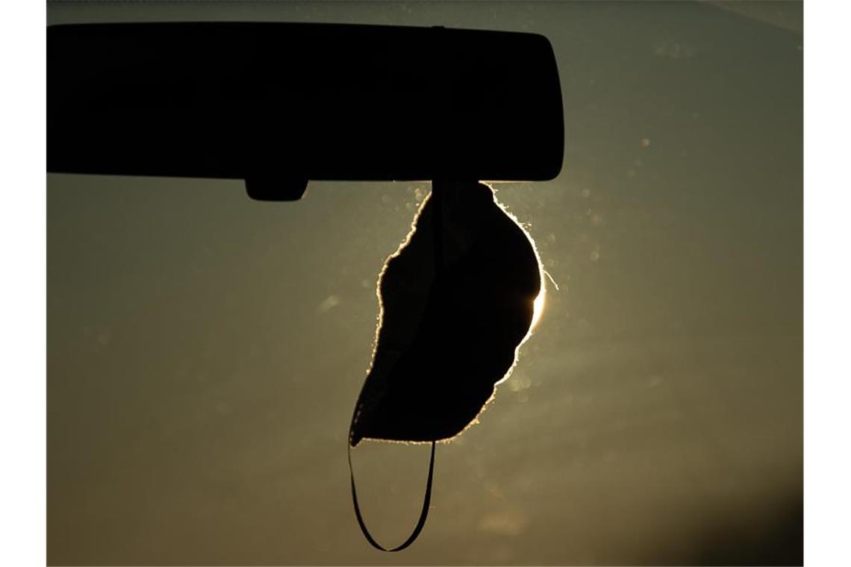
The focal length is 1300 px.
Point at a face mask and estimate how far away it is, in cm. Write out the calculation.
Pixel: (446, 324)
Edges: (372, 544), (492, 189)
Apparent size = √((492 - 372)² + (544 - 189)²) = 375 px
Real size ≈ 17.0 cm
Distance from the camera = focal length · real size / apparent size = 1300 · 17.0 / 375 = 58.9 cm
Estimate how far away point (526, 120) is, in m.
0.525
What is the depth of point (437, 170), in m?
0.519
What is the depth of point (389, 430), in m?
0.579
